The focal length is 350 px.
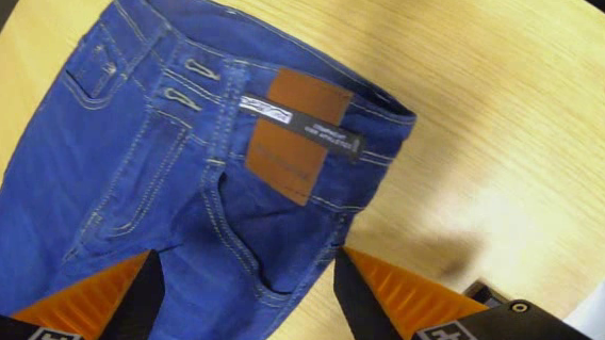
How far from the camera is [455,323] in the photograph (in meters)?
0.09

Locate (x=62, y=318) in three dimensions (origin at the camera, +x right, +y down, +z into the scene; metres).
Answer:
(-0.072, 0.060, 0.081)

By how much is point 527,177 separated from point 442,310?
98 millimetres

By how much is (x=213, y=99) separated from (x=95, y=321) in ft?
0.46

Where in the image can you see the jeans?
(151,168)

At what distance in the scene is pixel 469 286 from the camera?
15.9cm

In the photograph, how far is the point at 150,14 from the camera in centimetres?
22.7

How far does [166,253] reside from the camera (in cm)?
19.9

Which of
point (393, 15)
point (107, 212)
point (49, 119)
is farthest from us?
point (49, 119)

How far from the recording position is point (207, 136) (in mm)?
184

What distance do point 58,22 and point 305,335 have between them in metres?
0.43

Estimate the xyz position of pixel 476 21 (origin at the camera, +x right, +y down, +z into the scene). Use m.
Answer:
(0.103, -0.087, 0.158)

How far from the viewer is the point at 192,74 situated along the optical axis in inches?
7.39

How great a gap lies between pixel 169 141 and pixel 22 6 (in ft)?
1.52

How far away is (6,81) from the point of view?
0.33 meters

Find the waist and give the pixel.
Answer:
(268, 57)

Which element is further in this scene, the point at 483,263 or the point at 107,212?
the point at 107,212

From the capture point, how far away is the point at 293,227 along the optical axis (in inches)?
6.88

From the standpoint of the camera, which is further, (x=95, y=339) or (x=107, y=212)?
(x=107, y=212)
